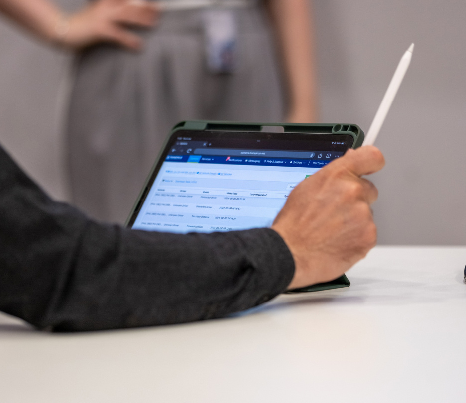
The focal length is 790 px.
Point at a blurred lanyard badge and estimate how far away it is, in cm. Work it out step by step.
Pixel: (221, 40)
Edges: (218, 8), (223, 72)
Span in pixels = √((223 - 218)² + (72 - 8)²) = 64 px
Actual span ≈ 11.2 cm
Distance = focal length × actual span / span in pixels = 790 × 11.2 / 64 = 138.2 cm
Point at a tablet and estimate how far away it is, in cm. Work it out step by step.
Pixel: (234, 175)
Edges: (134, 205), (363, 135)
Span in pixels = √((363 - 134)² + (205 - 135)²) = 239 px
Actual span ≈ 25.9 cm
Distance = focal length × actual span / span in pixels = 790 × 25.9 / 239 = 85.6 cm
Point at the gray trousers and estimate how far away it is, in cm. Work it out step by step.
Pixel: (158, 102)
Edges: (69, 163), (270, 28)
Span in pixels = √((270 - 69)² + (163 - 28)²) = 242 px
Actual span ≈ 43.6 cm
Distance = focal length × actual span / span in pixels = 790 × 43.6 / 242 = 142.3 cm
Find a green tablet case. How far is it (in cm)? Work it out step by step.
Pixel: (267, 128)
Edges: (177, 124), (349, 281)
Span in pixels = √((349 - 177)² + (281 - 124)²) = 233 px
Actual span ≈ 25.4 cm
Distance = focal length × actual span / span in pixels = 790 × 25.4 / 233 = 86.1 cm
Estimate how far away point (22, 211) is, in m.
0.645
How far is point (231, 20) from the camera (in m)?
1.364
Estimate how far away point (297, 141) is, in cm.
84.1
